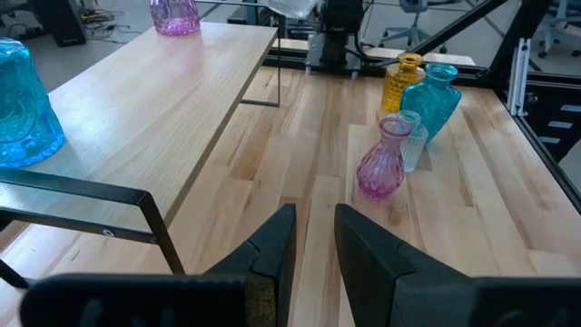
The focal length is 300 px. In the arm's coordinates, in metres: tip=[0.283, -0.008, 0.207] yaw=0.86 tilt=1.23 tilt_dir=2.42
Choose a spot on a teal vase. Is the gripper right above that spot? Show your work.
Teal vase: pixel (31, 131)
Spot straight below the gripper: below the picture
Error right in the picture: about -0.205 m
Error up in the picture: about 0.112 m
Picture right, in the arm's axes = (cos(yaw), sin(yaw)) = (cos(0.86), sin(0.86)) = (0.652, 0.758)
Picture up, in the arm's axes = (-sin(yaw), cos(yaw)) = (-0.758, 0.652)
Move = error right * picture right + error up * picture up = -0.205 * (0.652, 0.758) + 0.112 * (-0.758, 0.652) = (-0.219, -0.082) m
Target = tip + move = (0.283, -0.008) + (-0.219, -0.082) = (0.064, -0.090) m
Length of the move = sqrt((-0.219)^2 + (-0.082)^2) = 0.234 m
Lined up (within 0.02 m)? 0.234 >= 0.02, so no
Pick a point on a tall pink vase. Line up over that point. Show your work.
Tall pink vase: pixel (182, 23)
Spot straight below the gripper: below the picture
Error right in the picture: about -0.173 m
Error up in the picture: about 0.401 m
Picture right, in the arm's axes = (cos(yaw), sin(yaw)) = (cos(0.86), sin(0.86)) = (0.652, 0.758)
Picture up, in the arm's axes = (-sin(yaw), cos(yaw)) = (-0.758, 0.652)
Move = error right * picture right + error up * picture up = -0.173 * (0.652, 0.758) + 0.401 * (-0.758, 0.652) = (-0.417, 0.130) m
Target = tip + move = (0.283, -0.008) + (-0.417, 0.130) = (-0.134, 0.122) m
Length of the move = sqrt((-0.417)^2 + 0.130^2) = 0.437 m
Lined up before moving (within 0.02 m)? 0.437 >= 0.02, so no
